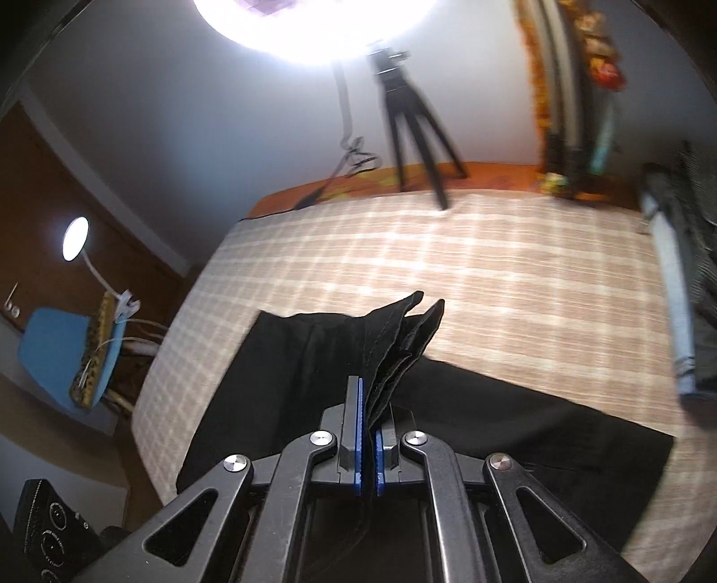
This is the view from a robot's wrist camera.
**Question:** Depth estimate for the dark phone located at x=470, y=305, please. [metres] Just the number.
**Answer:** Can't see any dark phone.

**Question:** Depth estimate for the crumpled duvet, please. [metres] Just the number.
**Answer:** No crumpled duvet visible.

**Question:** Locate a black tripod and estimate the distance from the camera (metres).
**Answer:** x=412, y=120, 0.256 metres

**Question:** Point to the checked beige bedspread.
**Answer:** x=493, y=278

